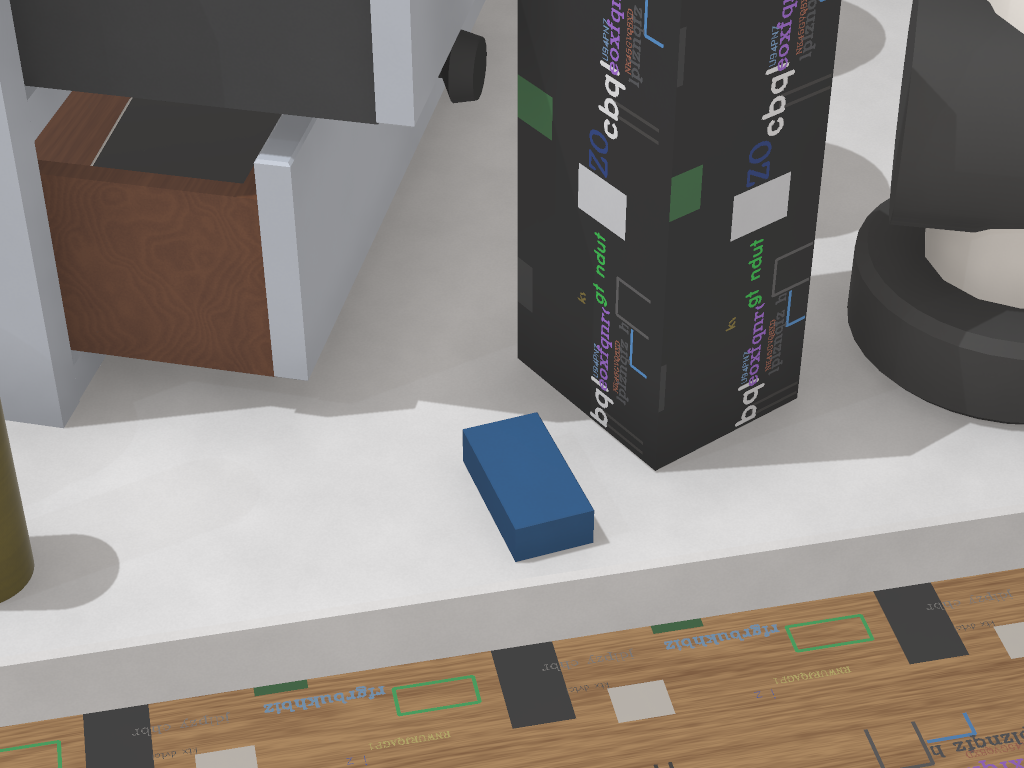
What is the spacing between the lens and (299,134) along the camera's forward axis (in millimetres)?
645

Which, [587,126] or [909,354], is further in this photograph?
[909,354]

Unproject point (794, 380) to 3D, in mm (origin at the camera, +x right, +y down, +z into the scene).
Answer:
(98, -1, 696)

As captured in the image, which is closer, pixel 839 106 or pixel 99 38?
pixel 99 38

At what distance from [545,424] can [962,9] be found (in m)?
0.194

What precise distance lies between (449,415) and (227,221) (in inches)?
4.12

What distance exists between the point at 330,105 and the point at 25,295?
125 millimetres

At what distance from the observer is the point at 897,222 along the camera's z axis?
2.229 feet

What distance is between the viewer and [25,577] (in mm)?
629

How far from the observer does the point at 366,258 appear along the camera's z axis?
771 mm

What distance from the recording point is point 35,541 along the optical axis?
64.8cm

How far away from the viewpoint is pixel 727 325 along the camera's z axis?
656 millimetres

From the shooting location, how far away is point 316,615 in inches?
24.54

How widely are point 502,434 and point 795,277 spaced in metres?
0.110

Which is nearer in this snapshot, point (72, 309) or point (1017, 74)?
point (1017, 74)

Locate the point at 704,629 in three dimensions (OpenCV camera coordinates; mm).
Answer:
(143, 182, 1493)

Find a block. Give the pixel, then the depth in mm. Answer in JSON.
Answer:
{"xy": [527, 487], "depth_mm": 645}

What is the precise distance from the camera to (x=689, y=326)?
643mm
